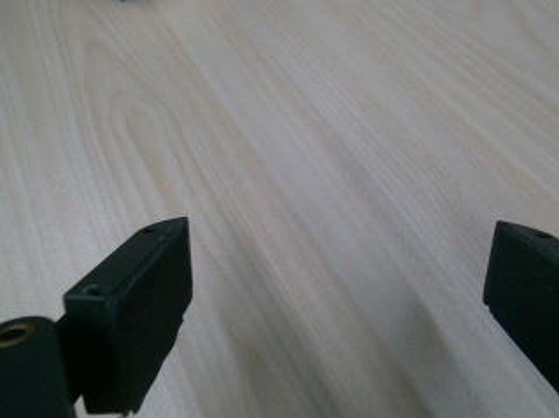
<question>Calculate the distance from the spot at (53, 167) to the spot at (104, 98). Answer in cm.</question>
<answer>My estimate is 3.7 cm.</answer>
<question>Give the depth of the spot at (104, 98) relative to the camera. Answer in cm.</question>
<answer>Somewhere near 17.2 cm.</answer>
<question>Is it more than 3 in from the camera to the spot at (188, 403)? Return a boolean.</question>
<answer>true</answer>
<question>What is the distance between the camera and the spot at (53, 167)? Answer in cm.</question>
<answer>Roughly 15.9 cm.</answer>
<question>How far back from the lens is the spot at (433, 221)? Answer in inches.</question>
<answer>The depth is 5.4 in.</answer>
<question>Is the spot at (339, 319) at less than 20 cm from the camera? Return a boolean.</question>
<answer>true</answer>
